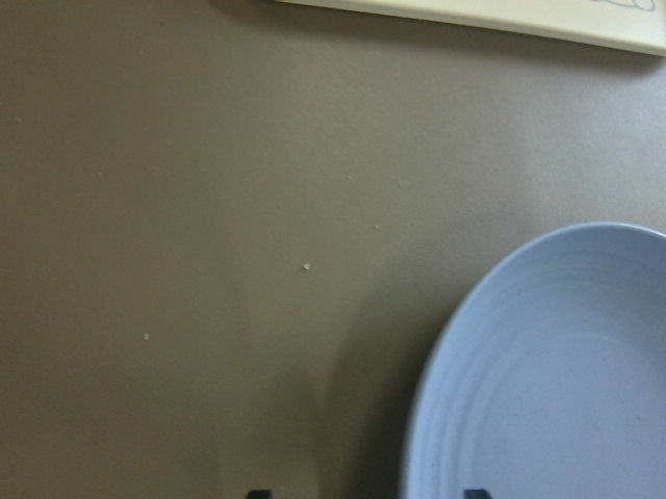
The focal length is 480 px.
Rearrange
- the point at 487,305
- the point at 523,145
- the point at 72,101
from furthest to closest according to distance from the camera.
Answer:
the point at 523,145, the point at 487,305, the point at 72,101

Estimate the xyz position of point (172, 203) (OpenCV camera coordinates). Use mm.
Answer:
(-60, -18, 180)

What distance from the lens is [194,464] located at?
16.5cm

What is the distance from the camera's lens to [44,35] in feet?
0.582

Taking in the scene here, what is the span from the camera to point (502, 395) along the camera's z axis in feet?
0.673

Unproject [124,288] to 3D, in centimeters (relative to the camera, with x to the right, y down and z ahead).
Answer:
(-7.3, 1.3, 16.9)

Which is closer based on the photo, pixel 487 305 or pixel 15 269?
pixel 15 269

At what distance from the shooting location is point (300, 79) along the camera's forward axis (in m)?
0.208

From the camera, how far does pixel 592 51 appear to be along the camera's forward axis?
0.273 meters

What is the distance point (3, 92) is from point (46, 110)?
1.5cm

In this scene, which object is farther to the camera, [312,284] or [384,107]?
[384,107]

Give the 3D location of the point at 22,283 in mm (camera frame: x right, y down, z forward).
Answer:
(-102, 10, 159)

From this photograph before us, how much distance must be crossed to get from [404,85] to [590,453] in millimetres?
187

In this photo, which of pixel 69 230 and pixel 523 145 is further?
pixel 523 145

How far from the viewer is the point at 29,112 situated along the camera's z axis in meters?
0.170

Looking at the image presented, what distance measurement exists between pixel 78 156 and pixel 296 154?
81 millimetres

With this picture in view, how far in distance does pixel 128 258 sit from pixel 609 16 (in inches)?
11.39

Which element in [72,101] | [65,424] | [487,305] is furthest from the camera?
[487,305]

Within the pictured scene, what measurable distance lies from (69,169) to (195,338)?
0.074 m

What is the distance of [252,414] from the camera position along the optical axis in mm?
174

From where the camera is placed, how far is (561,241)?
210 mm

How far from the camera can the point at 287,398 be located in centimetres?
17.9

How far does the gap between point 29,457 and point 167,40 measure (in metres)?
0.157
